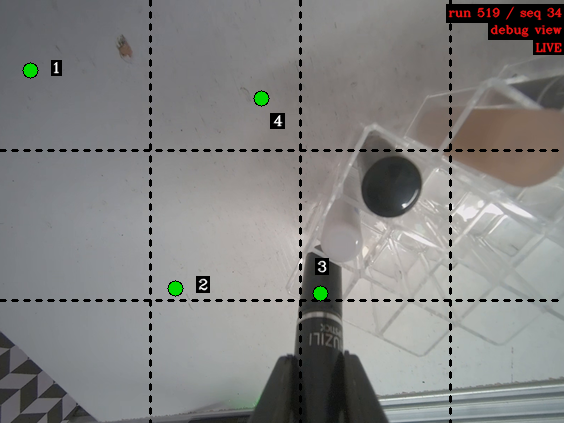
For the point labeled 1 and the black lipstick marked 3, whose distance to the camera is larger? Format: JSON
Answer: {"result": "point labeled 1"}
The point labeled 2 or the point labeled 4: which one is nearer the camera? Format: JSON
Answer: {"result": "point labeled 4"}
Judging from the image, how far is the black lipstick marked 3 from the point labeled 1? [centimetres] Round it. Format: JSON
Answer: {"result_cm": 24}
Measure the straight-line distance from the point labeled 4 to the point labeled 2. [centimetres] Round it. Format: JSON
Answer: {"result_cm": 18}
